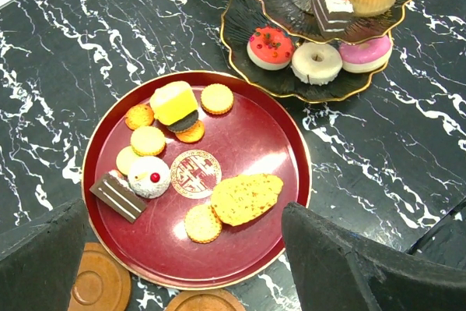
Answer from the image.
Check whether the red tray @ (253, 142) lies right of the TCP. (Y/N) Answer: Y
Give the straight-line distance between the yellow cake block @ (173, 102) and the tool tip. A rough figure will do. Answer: I'd put it at 32 cm.
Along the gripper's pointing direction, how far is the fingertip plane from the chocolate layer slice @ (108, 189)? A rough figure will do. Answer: 16 cm along the approach axis.
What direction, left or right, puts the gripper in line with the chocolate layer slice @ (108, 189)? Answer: Left, no doubt.
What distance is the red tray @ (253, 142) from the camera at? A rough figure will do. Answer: 48 cm.
